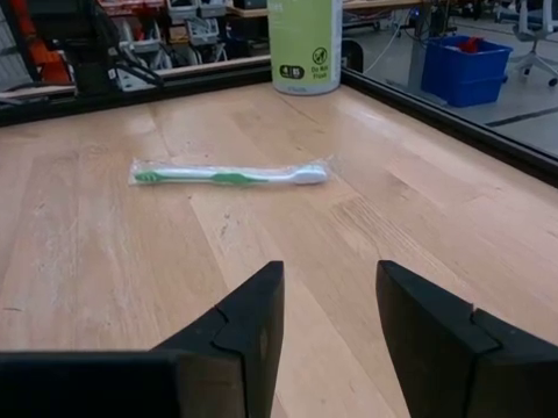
Out of the spot at pixel [258, 295] and the spot at pixel [362, 91], which is closer in? spot at pixel [258, 295]
Which is the far one, the spot at pixel [231, 114] or the spot at pixel [242, 38]? spot at pixel [242, 38]
Which of these two is further from the camera: the spot at pixel [108, 316], the spot at pixel [427, 20]? spot at pixel [427, 20]
